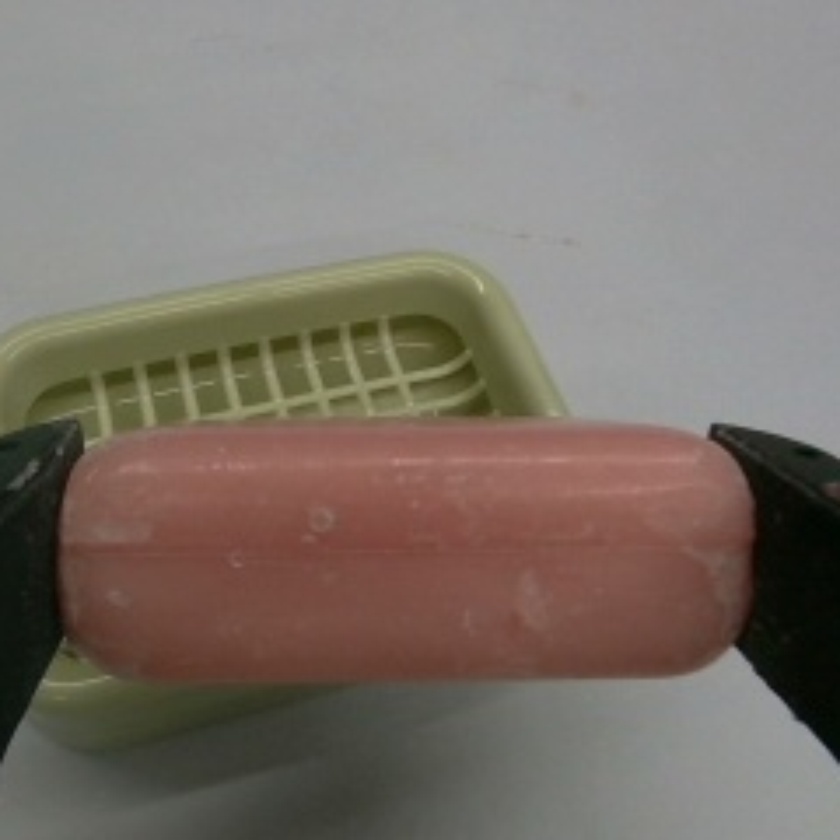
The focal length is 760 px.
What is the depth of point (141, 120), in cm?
25.1
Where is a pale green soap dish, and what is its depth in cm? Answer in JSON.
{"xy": [383, 337], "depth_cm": 18.3}
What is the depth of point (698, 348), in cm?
21.1
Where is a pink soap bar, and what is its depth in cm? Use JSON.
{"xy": [327, 551], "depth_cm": 7.8}
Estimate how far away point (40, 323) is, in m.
0.166
